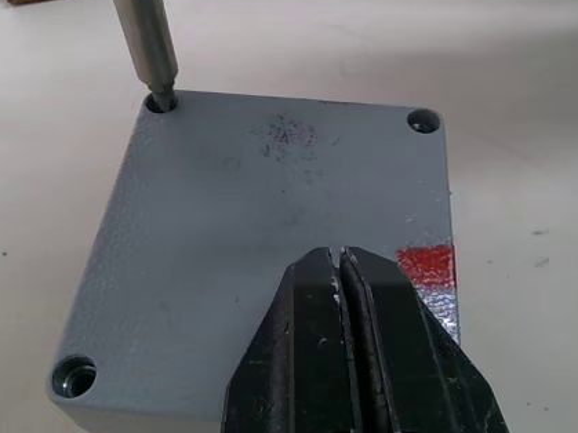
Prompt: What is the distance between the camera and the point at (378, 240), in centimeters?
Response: about 10.7 cm

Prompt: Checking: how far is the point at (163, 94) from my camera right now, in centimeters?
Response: about 12.0 cm

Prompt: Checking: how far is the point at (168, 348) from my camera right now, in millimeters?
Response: about 94 mm

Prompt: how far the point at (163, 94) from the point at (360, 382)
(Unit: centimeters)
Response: about 8.0 cm

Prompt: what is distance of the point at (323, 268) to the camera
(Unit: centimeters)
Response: about 9.0 cm

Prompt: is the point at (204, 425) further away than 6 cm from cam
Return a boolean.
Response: true

